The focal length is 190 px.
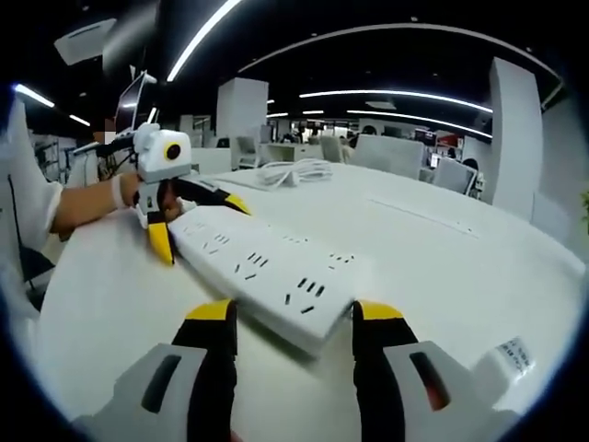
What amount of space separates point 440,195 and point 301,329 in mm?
731

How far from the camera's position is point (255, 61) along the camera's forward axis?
309.6 cm

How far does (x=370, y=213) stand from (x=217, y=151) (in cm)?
206.3

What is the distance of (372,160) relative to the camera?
116.6cm

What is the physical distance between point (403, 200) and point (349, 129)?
16.789ft

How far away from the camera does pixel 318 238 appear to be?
240mm

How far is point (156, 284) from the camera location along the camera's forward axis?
13.9cm

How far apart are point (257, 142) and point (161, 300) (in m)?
3.543

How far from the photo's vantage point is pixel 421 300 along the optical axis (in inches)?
5.44

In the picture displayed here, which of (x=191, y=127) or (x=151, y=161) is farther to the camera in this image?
(x=191, y=127)

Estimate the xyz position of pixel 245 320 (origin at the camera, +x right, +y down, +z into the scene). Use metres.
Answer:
(-0.035, 0.072, 0.122)

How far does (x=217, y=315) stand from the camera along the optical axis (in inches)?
3.44

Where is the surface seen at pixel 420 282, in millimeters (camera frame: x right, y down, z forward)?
(129, 64, 162)

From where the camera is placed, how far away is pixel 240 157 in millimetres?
3289

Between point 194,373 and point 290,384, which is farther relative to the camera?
point 290,384

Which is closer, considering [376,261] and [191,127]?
[376,261]

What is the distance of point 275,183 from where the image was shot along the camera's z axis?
0.468 m
